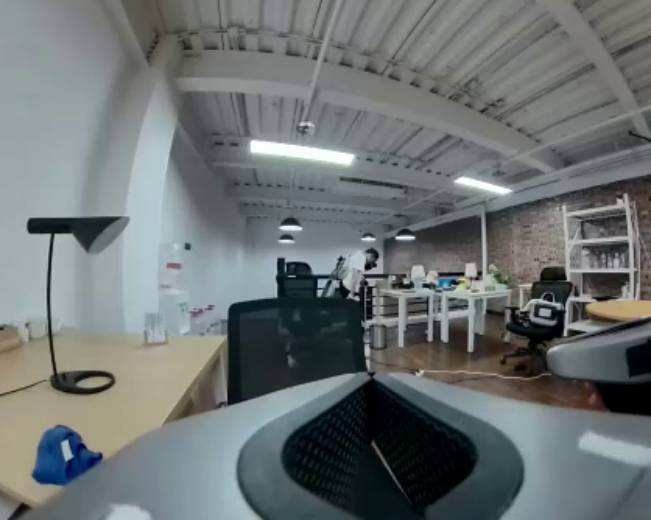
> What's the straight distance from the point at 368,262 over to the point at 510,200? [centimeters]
Looks like 340 centimeters.
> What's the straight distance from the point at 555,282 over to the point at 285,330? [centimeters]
Looks like 293 centimeters.
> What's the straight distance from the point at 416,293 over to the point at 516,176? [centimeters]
Looks like 313 centimeters.
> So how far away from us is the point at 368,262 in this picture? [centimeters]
Looks like 316 centimeters.
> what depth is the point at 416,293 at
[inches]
About 114 inches from the camera.
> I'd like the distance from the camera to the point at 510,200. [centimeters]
About 377 centimeters from the camera.
